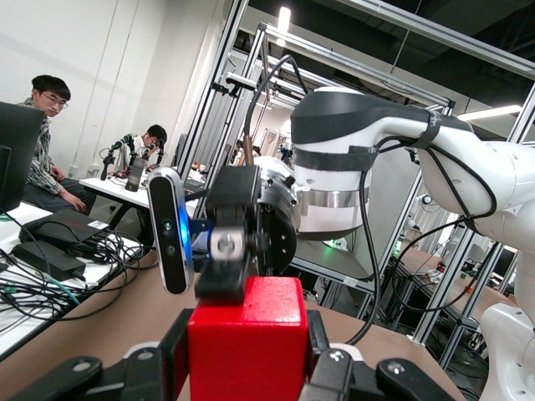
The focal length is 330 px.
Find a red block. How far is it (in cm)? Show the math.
Position in the image: (247, 347)
Edge pixels: (188, 339), (308, 339)
Span in the image = 308 - 188 = 120 px
Actual span ≈ 4.8 cm
Distance from the camera = focal length · actual span / span in the image = 330 · 4.8 / 120 = 13.2 cm
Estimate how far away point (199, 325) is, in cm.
13.0
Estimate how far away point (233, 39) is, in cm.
117.5
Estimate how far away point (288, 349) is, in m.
0.129
